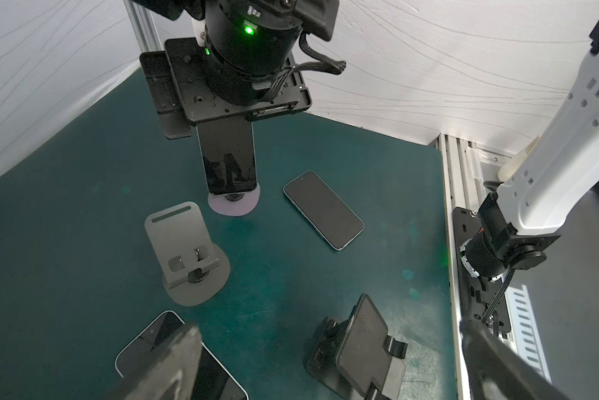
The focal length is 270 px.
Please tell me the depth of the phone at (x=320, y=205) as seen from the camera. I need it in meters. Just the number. 0.467
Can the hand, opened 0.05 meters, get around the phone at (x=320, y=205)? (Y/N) N
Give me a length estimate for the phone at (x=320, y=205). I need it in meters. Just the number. 0.147
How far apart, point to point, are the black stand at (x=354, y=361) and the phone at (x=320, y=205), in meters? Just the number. 0.252
